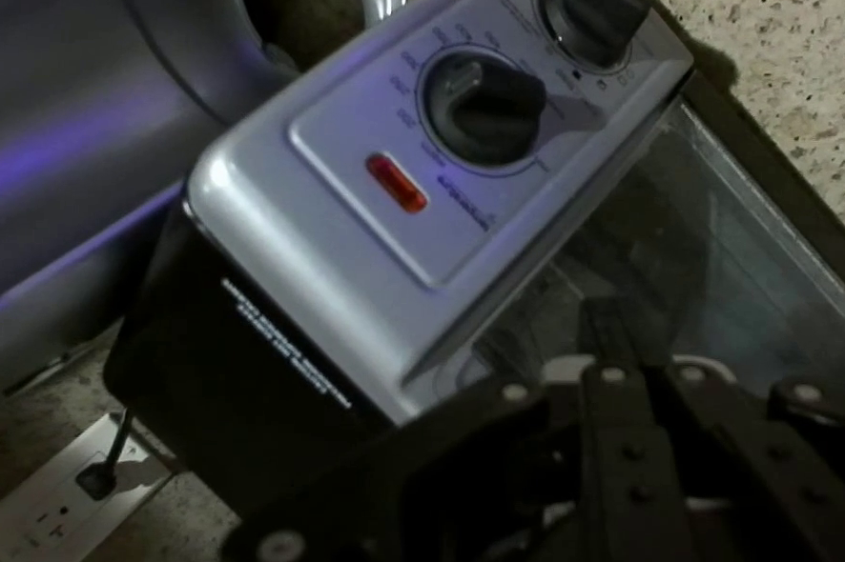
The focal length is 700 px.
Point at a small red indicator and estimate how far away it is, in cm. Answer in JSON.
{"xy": [385, 171], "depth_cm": 19.6}
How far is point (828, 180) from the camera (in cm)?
31.4
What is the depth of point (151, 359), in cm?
27.5
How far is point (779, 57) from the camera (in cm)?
29.5
